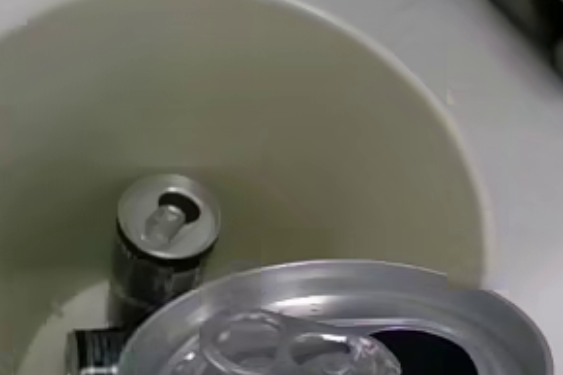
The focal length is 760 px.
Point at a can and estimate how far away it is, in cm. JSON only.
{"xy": [165, 238], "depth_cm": 35.3}
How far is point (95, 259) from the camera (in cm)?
41.2
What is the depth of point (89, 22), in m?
0.29
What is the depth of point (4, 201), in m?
0.32
